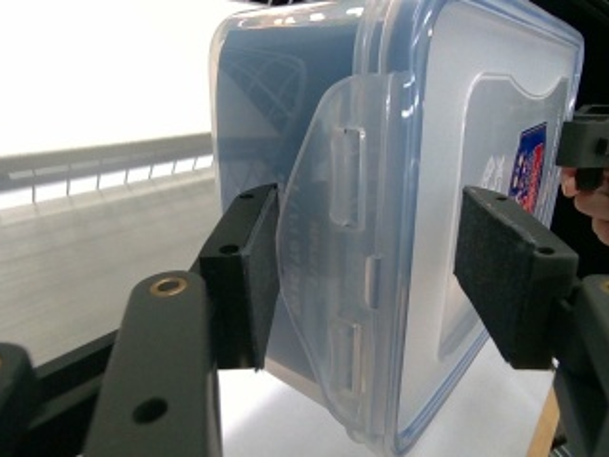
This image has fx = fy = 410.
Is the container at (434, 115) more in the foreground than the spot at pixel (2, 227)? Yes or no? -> Yes.
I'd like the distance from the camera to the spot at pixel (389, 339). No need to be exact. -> I'd say 11 centimetres.
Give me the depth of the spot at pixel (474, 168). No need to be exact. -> I'd say 16 centimetres.
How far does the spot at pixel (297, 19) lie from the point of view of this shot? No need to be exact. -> Looks like 11 centimetres.
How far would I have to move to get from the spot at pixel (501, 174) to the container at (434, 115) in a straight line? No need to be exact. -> ~9 centimetres
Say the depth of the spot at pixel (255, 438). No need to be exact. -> I'd say 31 centimetres.
